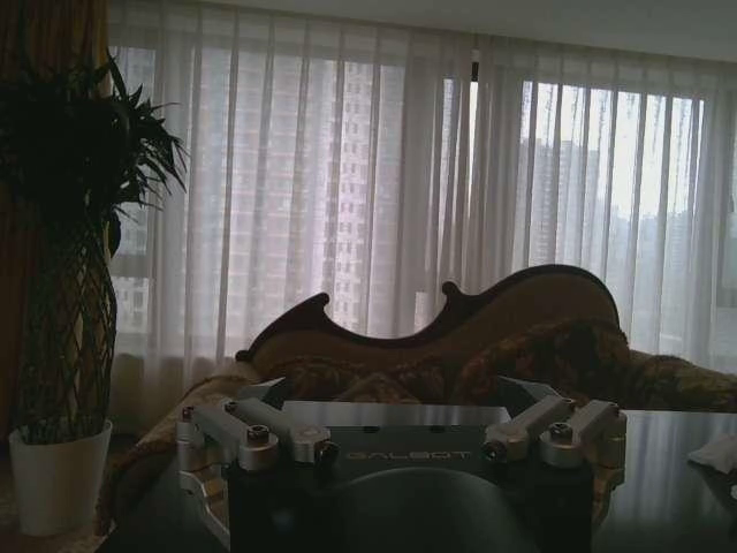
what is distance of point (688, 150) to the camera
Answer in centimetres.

269.4 centimetres, roughly.

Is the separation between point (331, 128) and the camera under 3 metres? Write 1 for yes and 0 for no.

1

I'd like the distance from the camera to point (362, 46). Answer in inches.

Around 96.6 inches.

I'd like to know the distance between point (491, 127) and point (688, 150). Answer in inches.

It comes to 48.3 inches.

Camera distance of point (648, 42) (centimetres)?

Somewhere near 230.5 centimetres.

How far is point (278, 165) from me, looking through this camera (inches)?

Estimated at 95.6 inches.

